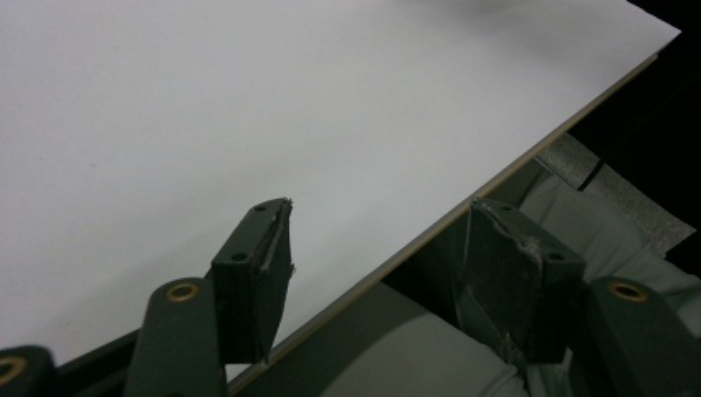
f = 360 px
[request] Compute the depth of the spot at pixel (391, 37) in camera coordinates.
[reply] About 233 mm.
[request] Along the viewing direction, how far away is the spot at pixel (346, 219)?
[reply] About 159 mm.
[request] Which one is closer to the lens, the spot at pixel (100, 306) or the spot at pixel (323, 53), in this image?
[reply] The spot at pixel (100, 306).
[request] depth from camera for the spot at pixel (151, 166)
[reply] About 154 mm.
[request] Between the spot at pixel (177, 98) and the spot at pixel (344, 78), which is further from where the shot was taken?
[reply] The spot at pixel (344, 78).
[request] What's the as-the-crow-flies distance from the spot at pixel (100, 306) to the spot at pixel (391, 37)?
[reply] About 213 mm.
